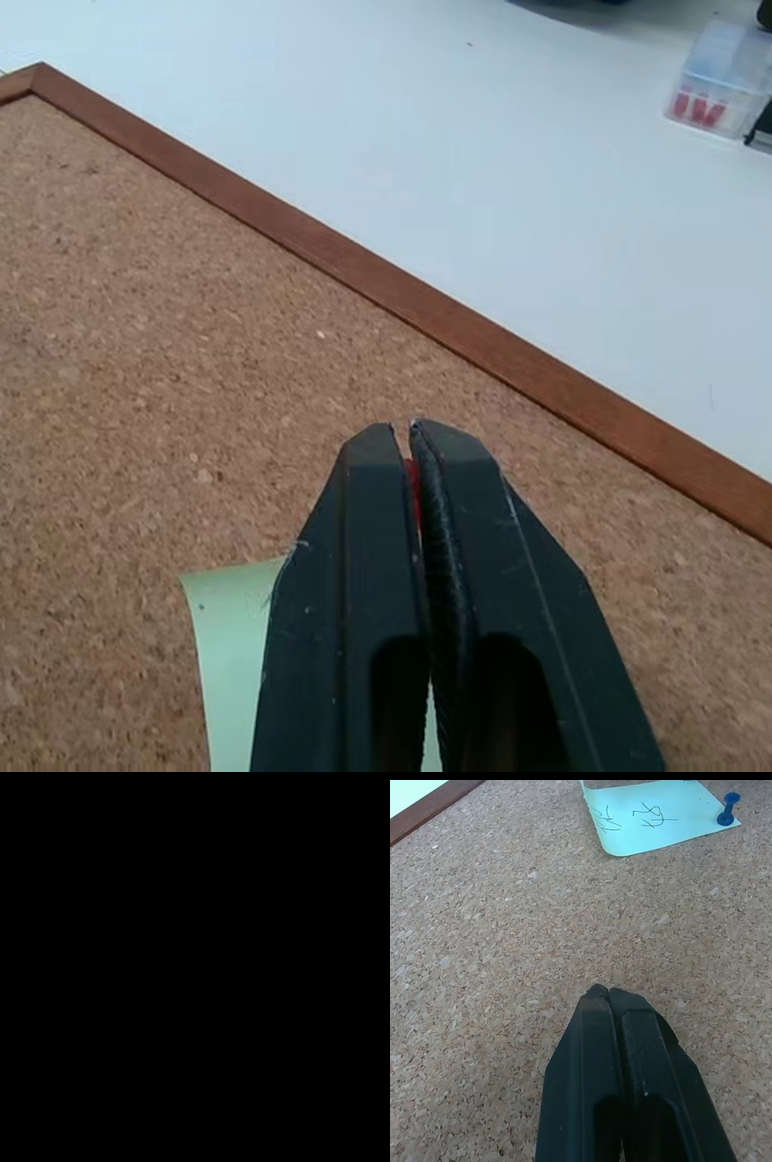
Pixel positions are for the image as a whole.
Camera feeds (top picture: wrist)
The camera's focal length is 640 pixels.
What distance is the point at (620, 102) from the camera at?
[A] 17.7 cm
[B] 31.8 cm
[B]
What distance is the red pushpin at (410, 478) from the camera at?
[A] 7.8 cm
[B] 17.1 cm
[A]
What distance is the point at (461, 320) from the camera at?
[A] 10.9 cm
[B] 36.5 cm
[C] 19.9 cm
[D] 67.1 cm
[C]
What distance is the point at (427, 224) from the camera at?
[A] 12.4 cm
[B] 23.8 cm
[B]
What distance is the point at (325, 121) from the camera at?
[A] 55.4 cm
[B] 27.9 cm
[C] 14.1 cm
[B]
